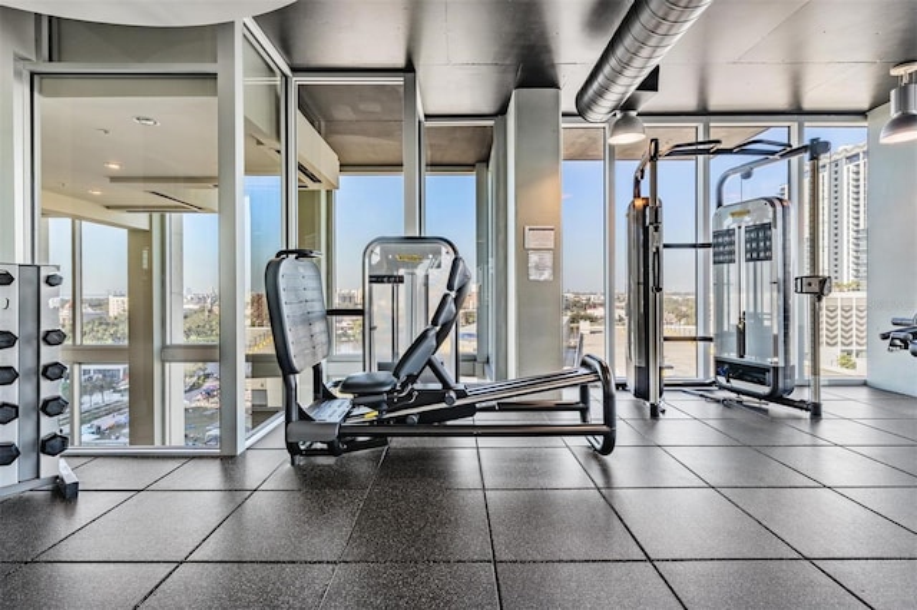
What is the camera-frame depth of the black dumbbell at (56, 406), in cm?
267.8
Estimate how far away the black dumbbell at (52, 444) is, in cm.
269.7
